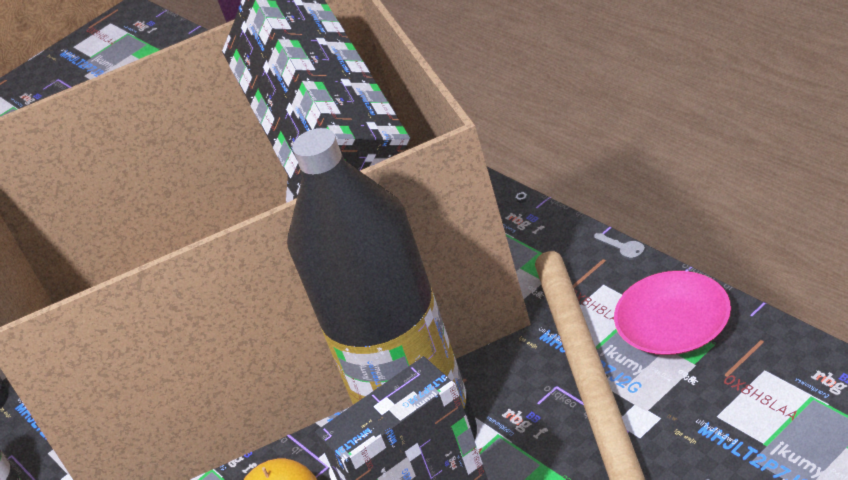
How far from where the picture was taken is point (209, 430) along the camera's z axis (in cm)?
114.5

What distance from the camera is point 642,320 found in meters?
1.171

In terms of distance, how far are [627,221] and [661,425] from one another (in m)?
1.384

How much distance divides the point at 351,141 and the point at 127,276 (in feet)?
0.662

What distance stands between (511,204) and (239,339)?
1.131 ft

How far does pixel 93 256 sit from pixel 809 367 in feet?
2.258

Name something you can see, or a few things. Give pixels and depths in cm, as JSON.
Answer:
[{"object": "bowl", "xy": [672, 312], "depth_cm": 117.0}, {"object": "box", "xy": [309, 82], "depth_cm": 111.7}]

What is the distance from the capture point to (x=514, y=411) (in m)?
1.136

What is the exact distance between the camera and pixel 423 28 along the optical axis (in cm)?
309.0

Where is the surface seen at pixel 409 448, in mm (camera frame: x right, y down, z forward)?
(-10, 140, 930)

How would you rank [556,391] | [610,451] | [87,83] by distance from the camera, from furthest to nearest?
[87,83], [556,391], [610,451]

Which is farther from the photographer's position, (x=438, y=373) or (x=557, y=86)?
(x=557, y=86)

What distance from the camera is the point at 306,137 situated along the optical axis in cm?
94.8

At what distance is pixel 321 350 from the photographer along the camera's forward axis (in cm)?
113.9

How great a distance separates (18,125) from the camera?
1.258 meters

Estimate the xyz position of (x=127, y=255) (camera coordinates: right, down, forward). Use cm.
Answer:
(-29.4, 1.5, 137.7)

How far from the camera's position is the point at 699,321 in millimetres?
1154

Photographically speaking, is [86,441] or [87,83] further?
[87,83]
